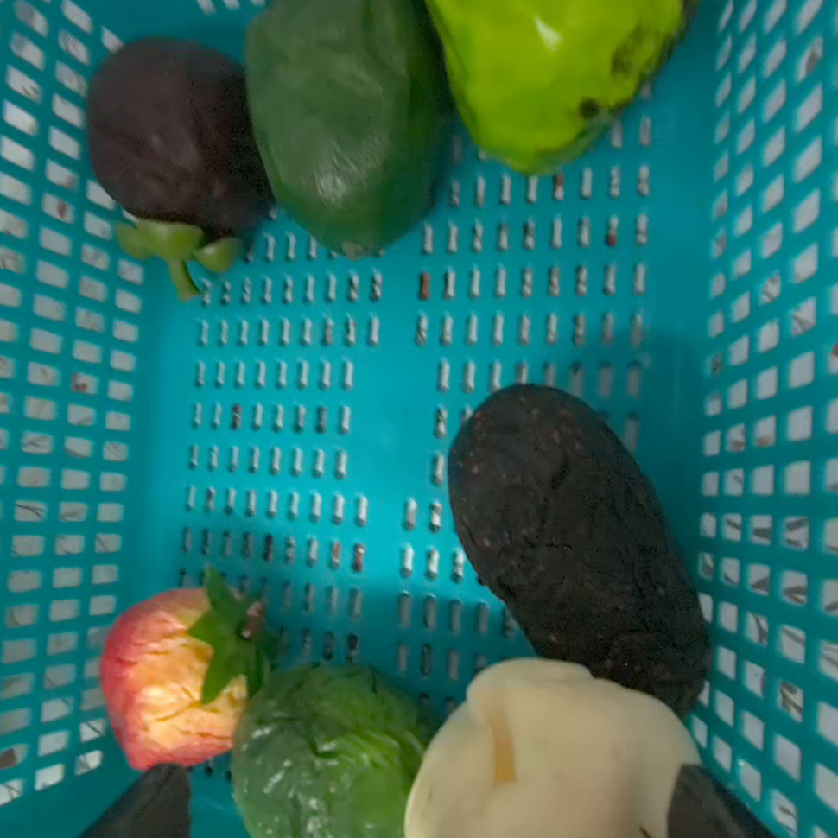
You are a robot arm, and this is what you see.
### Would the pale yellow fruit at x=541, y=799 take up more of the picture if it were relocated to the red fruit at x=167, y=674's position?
no

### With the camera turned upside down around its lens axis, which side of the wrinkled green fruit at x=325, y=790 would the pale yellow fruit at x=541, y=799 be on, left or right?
left

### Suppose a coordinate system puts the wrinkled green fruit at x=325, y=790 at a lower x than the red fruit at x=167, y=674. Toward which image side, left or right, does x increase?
left

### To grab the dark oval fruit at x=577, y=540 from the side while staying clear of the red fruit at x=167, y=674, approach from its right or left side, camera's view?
right

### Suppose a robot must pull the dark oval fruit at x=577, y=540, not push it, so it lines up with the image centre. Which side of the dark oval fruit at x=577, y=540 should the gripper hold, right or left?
left

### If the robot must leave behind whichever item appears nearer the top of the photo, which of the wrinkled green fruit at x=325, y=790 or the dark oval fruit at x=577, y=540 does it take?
the wrinkled green fruit

